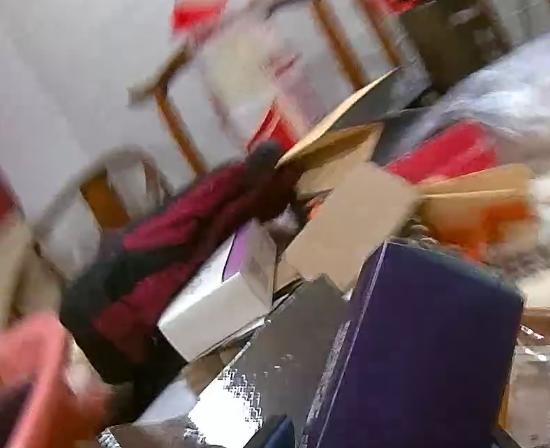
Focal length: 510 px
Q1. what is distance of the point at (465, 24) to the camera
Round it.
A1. roughly 37 centimeters

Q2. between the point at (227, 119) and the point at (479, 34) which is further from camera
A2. the point at (227, 119)

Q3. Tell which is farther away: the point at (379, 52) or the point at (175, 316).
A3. the point at (379, 52)

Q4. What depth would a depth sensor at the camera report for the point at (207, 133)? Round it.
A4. roughly 143 centimeters

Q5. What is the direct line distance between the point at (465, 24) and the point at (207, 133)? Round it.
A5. roughly 111 centimeters

